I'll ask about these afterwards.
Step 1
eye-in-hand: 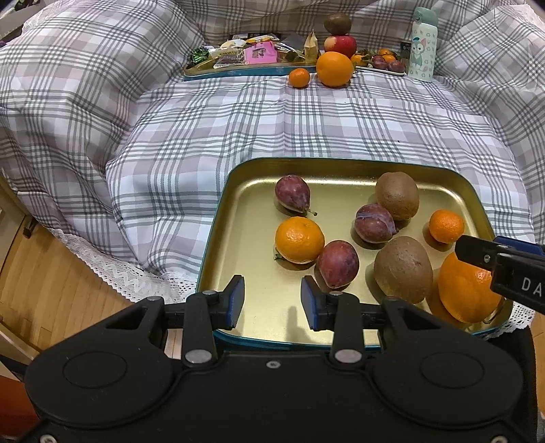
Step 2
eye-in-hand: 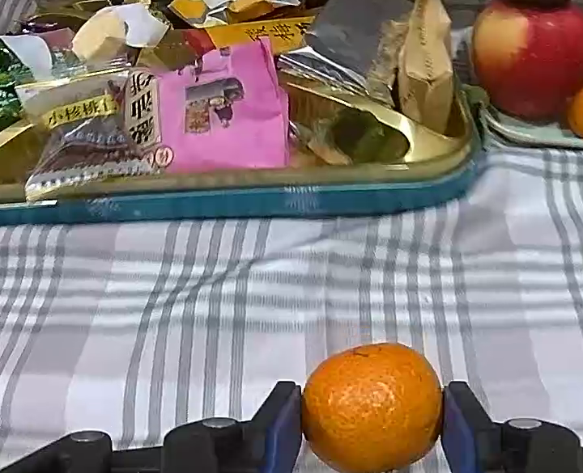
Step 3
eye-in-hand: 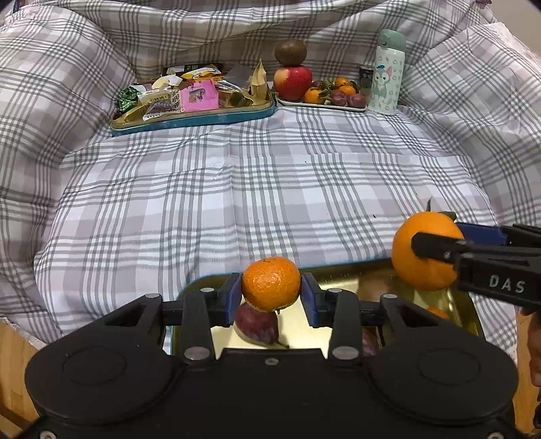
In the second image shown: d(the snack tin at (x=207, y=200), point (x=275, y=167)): 0.04 metres
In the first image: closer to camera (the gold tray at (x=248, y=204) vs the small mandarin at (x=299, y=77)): The gold tray
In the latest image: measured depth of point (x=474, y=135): 0.32 metres
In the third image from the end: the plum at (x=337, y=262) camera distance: 0.21 metres
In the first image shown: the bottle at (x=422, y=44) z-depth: 0.40 metres
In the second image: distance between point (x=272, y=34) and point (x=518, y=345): 0.22 metres
